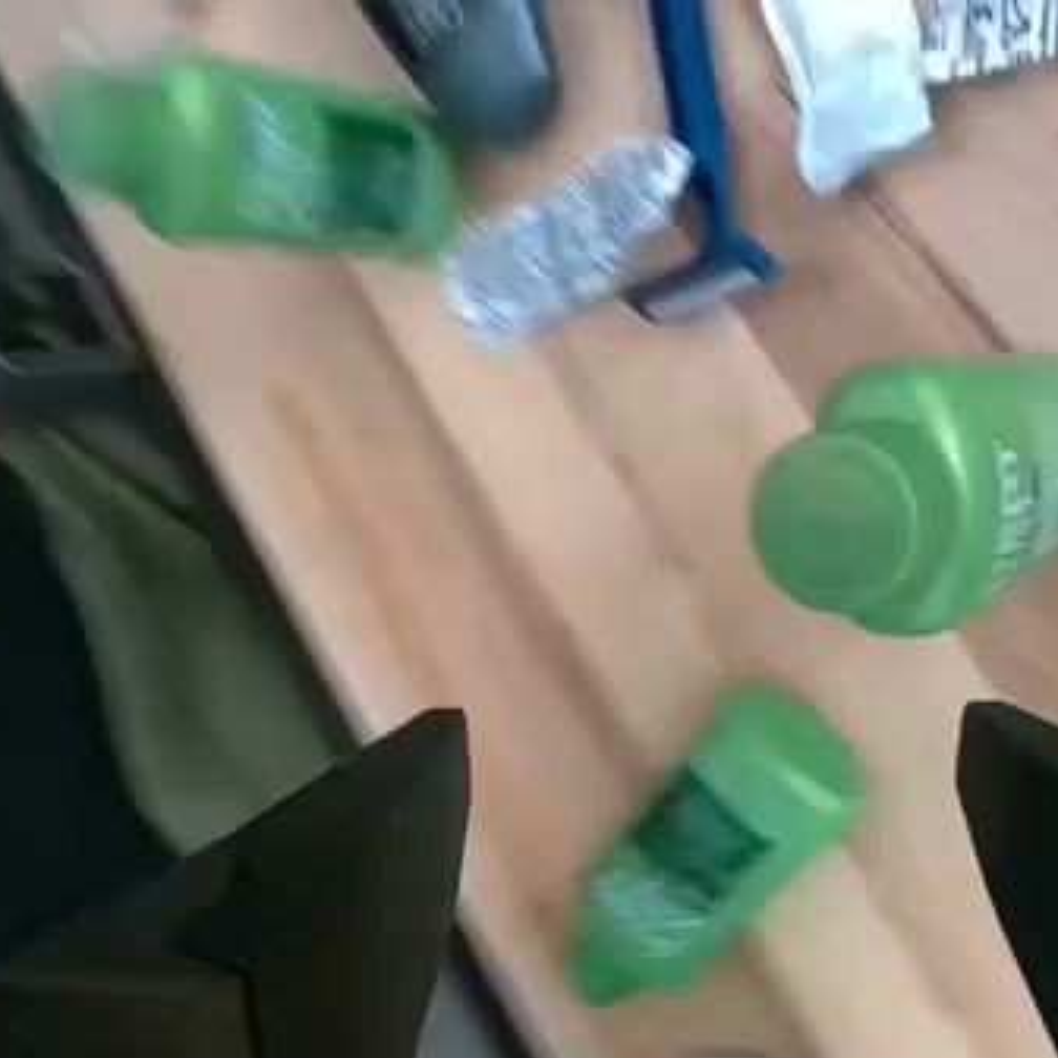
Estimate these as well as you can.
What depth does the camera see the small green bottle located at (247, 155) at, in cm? 20.8 cm.
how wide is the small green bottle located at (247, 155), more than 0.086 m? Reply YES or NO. NO.
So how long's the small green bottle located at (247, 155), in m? 0.091 m.
